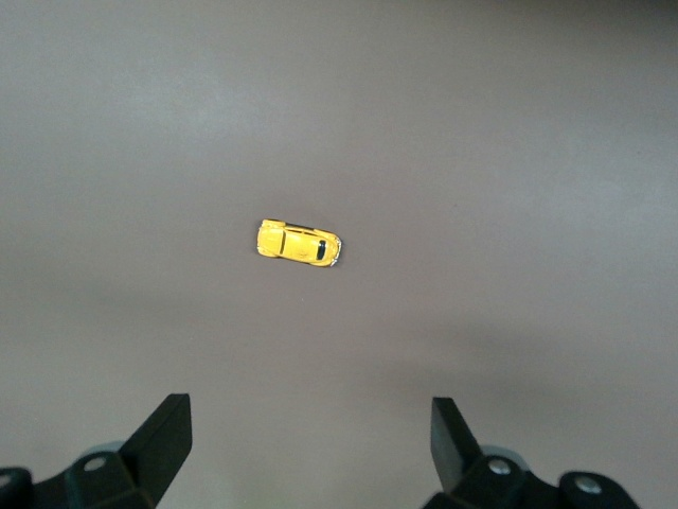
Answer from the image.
point-to-point distance the spot at [510, 280]–the spot at [561, 431] (inches) = 9.3
the spot at [561, 431] distance to camera (inches) = 22.9
camera range to the spot at [369, 228] (inches) = 21.7
distance the spot at [369, 228] to the spot at [496, 150] (inches) = 7.6
the spot at [49, 40] distance from lens (inches) = 20.7
dist the spot at [556, 244] to the spot at [49, 40] (inches) = 28.2
distance from camera to the spot at [496, 150] (inches) = 20.9
